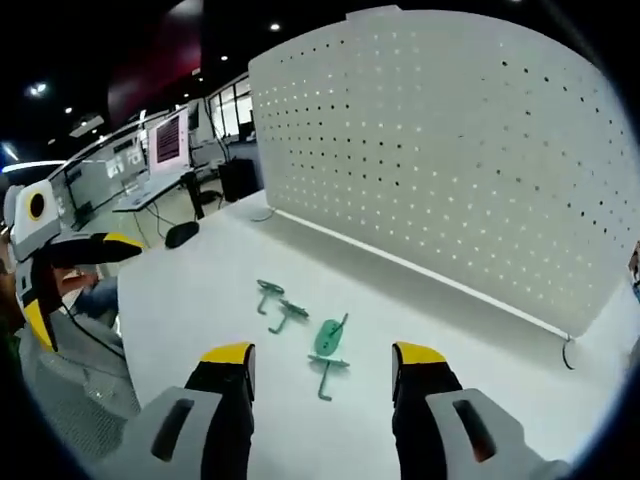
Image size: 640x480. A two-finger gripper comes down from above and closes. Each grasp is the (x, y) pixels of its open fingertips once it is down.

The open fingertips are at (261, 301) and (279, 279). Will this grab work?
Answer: Yes

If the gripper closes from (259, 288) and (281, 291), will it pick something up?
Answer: No

